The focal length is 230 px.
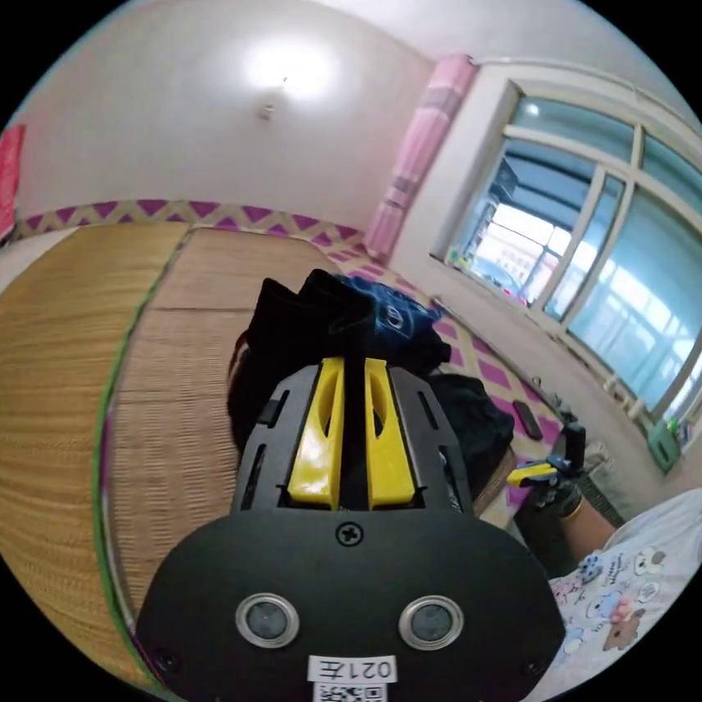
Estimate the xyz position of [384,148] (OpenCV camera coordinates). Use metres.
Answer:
(0.290, -1.866, 1.649)

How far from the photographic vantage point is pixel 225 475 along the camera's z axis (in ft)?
1.044

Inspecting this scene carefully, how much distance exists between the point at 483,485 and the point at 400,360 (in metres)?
0.433

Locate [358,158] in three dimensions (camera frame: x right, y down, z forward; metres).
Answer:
(0.048, -1.714, 1.656)

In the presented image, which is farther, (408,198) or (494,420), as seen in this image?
(408,198)

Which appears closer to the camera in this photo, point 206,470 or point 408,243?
point 206,470

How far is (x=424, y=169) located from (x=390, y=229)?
656 millimetres

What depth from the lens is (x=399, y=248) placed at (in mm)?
1986

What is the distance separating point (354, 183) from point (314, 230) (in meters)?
0.584

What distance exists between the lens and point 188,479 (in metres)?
0.285

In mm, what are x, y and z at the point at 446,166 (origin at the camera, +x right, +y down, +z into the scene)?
(792, -1577, 1501)

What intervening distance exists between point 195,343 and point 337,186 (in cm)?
195.0

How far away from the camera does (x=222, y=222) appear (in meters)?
1.573

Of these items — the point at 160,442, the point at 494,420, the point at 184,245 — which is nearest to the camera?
the point at 160,442

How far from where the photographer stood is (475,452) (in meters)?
0.496

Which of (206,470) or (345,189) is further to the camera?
(345,189)

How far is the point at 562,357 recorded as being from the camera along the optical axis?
39.13 inches

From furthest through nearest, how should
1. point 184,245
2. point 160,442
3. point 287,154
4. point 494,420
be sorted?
point 287,154
point 184,245
point 494,420
point 160,442

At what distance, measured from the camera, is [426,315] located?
76.2 centimetres

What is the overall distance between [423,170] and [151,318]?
2.224m

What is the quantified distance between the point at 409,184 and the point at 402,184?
0.060m

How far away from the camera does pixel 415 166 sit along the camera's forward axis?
1.599m

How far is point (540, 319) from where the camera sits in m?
1.161
